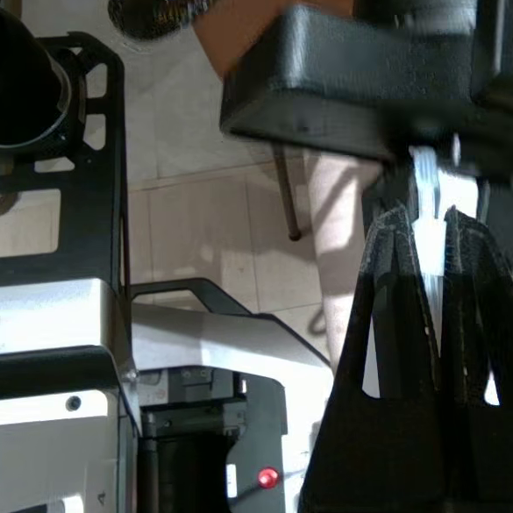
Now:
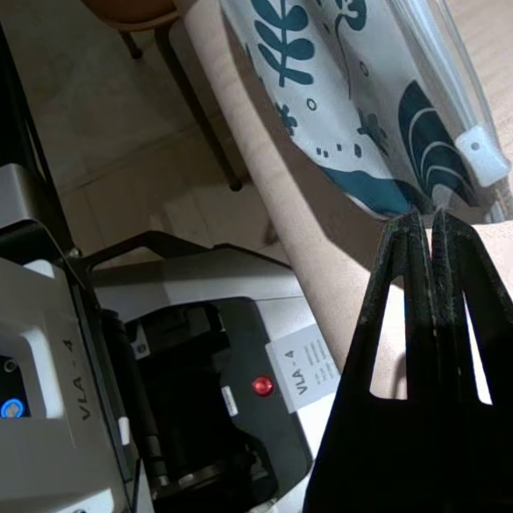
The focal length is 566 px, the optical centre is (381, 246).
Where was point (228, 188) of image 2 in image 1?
[287, 237]
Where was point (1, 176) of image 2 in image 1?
[83, 289]
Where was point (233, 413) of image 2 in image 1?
[231, 495]
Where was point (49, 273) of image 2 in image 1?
[103, 410]
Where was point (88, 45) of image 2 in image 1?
[193, 50]
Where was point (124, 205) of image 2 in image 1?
[182, 221]
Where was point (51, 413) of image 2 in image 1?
out of view
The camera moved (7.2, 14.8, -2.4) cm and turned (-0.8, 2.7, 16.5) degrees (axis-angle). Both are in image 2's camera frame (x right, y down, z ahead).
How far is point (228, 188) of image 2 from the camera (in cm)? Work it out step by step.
Match in image 1: (287, 237)
Lens distortion: small
Without the rotation = (287, 237) rotated by (0.8, -2.7, -16.5) degrees = (260, 260)
Parallax in y = 260 - 188 = 72 px
Pixels from centre = 260 - 246 = 14 px
Depth = (focal length × move down - pixels from centre × move ahead) / parallax = (566 × 14.8 - 14 × (-2.4)) / 72 = (8376.8 - (-33.6)) / 72 = 8410.4 / 72 = 116.8 cm
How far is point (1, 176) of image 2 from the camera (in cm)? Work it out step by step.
Match in image 1: (83, 289)
Lens distortion: small
Without the rotation = (83, 289) rotated by (0.8, -2.7, -16.5) degrees = (73, 371)
Parallax in y = 371 - 176 = 195 px
Pixels from centre = 371 - 246 = 125 px
Depth = (focal length × move down - pixels from centre × move ahead) / parallax = (566 × 14.8 - 125 × (-2.4)) / 195 = (8376.8 - (-300)) / 195 = 8676.8 / 195 = 44.5 cm
